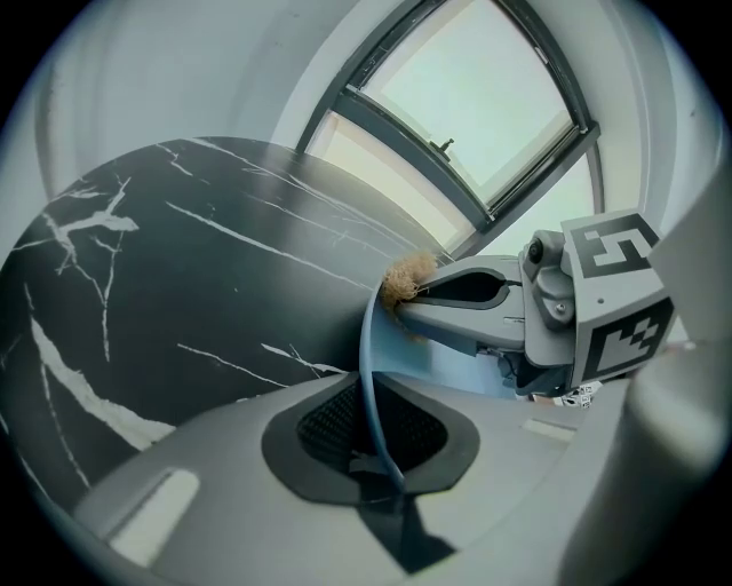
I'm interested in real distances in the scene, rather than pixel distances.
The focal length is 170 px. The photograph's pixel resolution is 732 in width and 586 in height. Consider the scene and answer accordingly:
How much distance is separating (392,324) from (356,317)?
0.108 ft

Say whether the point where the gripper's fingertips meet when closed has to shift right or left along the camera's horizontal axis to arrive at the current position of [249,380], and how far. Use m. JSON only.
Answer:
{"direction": "left", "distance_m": 0.070}

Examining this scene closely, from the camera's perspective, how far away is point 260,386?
0.08 metres

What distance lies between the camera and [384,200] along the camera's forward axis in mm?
448

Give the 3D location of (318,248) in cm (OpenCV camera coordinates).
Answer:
(-4.8, -4.2, 17.1)

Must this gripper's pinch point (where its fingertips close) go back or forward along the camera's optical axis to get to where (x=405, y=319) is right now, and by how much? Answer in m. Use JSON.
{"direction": "forward", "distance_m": 0.036}

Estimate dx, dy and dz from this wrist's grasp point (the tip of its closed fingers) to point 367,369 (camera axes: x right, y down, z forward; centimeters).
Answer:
(-0.7, -0.5, -1.0)

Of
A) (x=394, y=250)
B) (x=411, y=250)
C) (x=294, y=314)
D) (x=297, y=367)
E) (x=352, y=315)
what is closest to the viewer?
(x=297, y=367)

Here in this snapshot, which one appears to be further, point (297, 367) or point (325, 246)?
point (325, 246)

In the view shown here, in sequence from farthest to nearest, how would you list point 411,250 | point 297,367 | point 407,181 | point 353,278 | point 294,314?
1. point 407,181
2. point 411,250
3. point 353,278
4. point 294,314
5. point 297,367

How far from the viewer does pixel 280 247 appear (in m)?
0.14

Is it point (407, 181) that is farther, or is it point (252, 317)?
point (407, 181)

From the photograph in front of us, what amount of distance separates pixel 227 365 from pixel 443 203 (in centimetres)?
91.4

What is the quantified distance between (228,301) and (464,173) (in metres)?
0.96

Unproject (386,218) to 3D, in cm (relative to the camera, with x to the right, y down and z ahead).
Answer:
(4.5, -15.6, 35.8)

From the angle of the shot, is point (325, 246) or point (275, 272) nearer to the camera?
point (275, 272)

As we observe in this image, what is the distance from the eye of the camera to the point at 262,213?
153mm

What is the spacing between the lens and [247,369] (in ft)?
0.26

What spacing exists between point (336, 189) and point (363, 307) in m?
0.26

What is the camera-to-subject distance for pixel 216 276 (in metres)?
0.10

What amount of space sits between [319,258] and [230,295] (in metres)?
0.09

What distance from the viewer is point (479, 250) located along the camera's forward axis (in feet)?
2.75

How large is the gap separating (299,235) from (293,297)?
0.08m

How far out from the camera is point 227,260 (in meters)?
0.10

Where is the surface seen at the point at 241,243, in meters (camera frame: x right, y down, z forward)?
(-0.100, -0.038, 0.121)

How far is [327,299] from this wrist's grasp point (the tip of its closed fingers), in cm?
6.8

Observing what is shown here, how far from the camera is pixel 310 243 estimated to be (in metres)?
0.17
